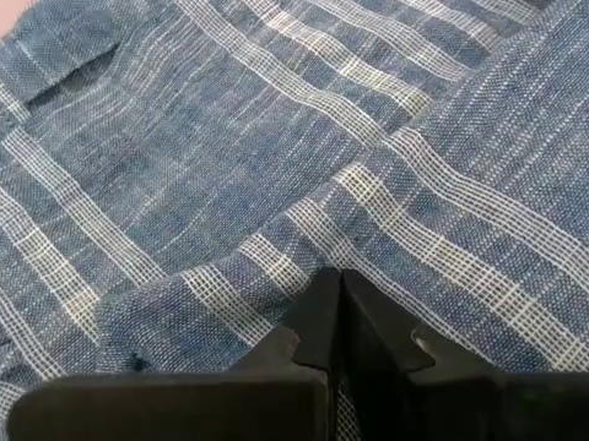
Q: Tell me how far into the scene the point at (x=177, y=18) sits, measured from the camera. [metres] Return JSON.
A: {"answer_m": 0.142}
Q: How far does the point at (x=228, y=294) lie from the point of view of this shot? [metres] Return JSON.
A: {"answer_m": 0.102}
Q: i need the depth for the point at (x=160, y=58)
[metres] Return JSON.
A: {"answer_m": 0.140}
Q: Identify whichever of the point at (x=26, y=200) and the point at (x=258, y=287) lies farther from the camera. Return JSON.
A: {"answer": "point at (x=26, y=200)"}
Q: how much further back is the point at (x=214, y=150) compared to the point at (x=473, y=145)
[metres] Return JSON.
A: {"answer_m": 0.022}
